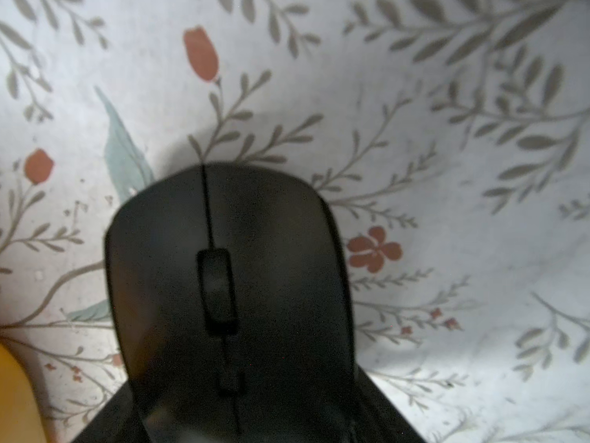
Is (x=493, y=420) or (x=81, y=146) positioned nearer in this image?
(x=81, y=146)

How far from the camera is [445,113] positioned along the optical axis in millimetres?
69

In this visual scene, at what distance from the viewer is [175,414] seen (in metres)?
0.067

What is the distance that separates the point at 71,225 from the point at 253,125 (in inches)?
2.36

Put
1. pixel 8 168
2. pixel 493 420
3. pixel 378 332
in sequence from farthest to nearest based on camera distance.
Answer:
1. pixel 493 420
2. pixel 378 332
3. pixel 8 168

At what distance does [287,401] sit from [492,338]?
76 millimetres

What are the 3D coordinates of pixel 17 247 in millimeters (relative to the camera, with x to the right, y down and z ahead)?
(-86, 8, 69)

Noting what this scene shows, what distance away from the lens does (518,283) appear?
94 millimetres

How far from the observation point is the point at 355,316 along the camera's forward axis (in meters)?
0.093

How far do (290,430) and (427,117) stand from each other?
83 mm

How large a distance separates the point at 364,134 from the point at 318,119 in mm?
12

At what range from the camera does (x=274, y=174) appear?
6.5 cm

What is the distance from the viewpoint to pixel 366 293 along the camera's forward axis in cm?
9.0

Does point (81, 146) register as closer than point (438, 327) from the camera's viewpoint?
Yes

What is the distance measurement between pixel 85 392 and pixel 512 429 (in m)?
0.179

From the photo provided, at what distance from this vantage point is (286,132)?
0.066 meters

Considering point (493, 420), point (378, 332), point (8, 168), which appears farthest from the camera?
point (493, 420)

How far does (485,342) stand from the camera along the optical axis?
10.4 centimetres

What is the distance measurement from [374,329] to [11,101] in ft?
0.398

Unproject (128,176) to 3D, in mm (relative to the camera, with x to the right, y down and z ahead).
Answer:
(-45, -11, 65)

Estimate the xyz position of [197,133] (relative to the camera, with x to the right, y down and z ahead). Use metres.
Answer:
(-0.025, -0.021, 0.063)

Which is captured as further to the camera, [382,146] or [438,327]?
[438,327]

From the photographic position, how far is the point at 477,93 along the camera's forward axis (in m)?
0.068
